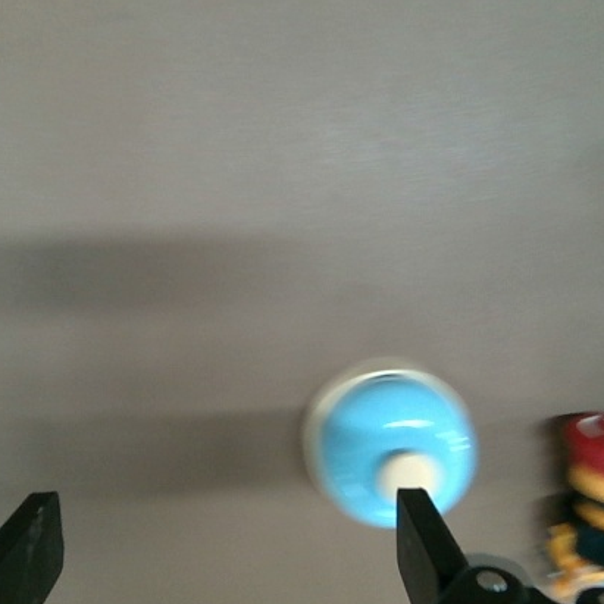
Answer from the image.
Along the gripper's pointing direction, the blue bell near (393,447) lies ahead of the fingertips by 4.0 centimetres.
